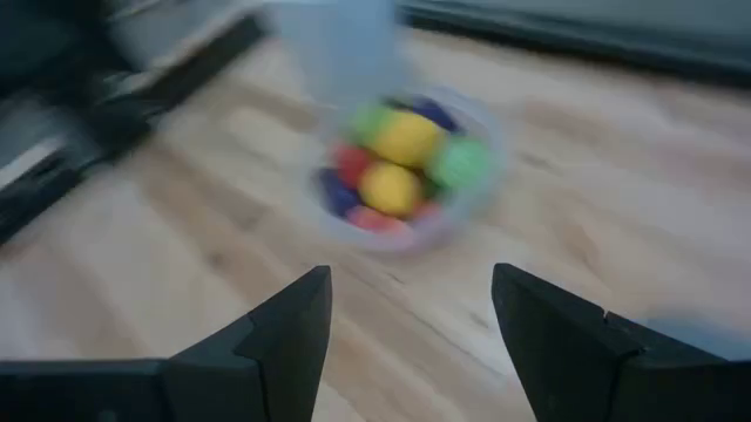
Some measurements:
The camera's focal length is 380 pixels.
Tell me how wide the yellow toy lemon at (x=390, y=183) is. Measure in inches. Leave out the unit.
2.1
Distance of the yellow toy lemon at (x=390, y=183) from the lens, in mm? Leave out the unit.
311
